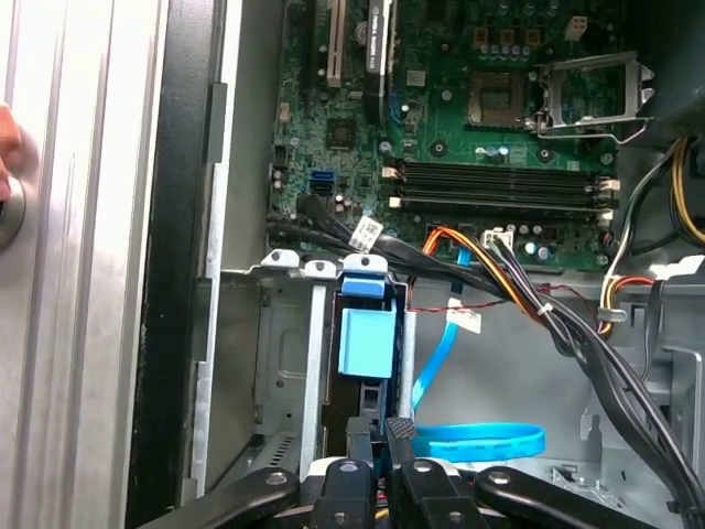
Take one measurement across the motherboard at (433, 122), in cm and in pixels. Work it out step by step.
Actual size ≈ 24.0 cm
Endpoints: (278, 108), (615, 139)
Size in the image = sqrt((615 - 278)^2 + (139 - 108)^2) = 338 px
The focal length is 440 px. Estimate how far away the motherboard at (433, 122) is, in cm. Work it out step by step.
Depth = focal length * actual size / size in the image = 440 * 24.0 / 338 = 31.2 cm
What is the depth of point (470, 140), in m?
0.313
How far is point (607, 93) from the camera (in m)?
0.303
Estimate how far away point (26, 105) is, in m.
0.356
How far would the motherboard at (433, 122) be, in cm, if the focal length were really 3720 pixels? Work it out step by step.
Depth = focal length * actual size / size in the image = 3720 * 24.0 / 338 = 264.1 cm
